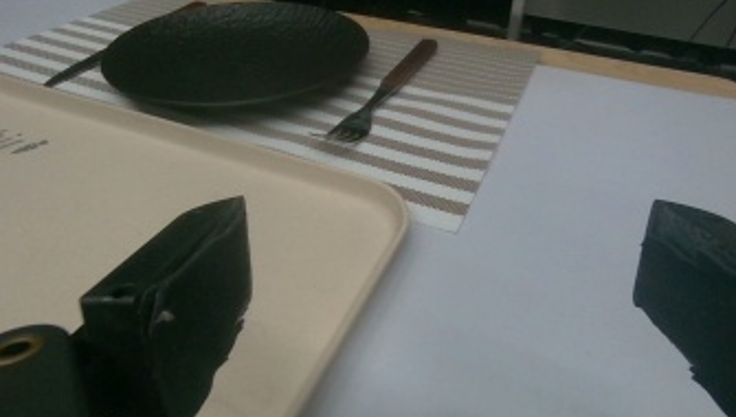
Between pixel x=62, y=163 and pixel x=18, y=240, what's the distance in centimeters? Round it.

7cm

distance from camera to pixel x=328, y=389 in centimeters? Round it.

19cm

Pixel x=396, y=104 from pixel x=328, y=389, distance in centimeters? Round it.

23cm

